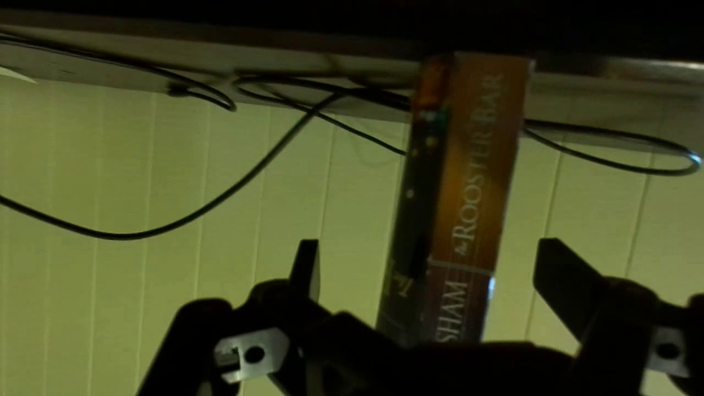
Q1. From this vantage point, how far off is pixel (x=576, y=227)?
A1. 41.6 cm

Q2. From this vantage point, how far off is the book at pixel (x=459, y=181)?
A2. 13.8 cm

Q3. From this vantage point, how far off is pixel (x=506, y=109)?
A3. 13.6 cm

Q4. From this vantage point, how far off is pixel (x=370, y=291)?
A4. 47.6 cm

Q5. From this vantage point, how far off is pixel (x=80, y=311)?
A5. 59.7 cm

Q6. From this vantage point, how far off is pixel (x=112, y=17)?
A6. 19.2 cm

